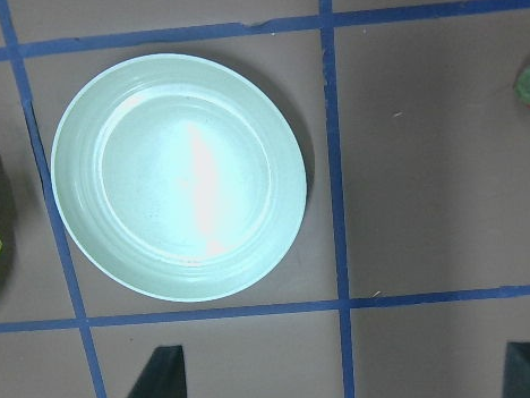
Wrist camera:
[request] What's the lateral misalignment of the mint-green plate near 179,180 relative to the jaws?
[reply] Left: 12.0cm
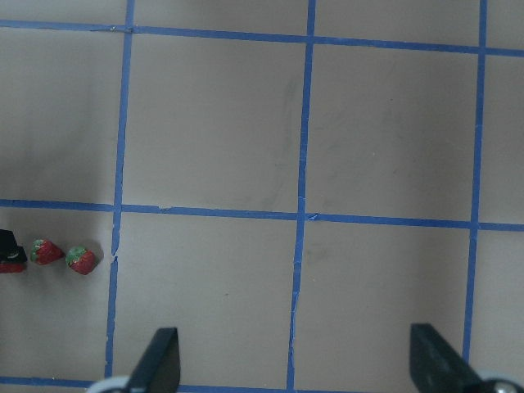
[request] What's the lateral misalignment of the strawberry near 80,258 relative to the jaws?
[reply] Left: 24.3cm
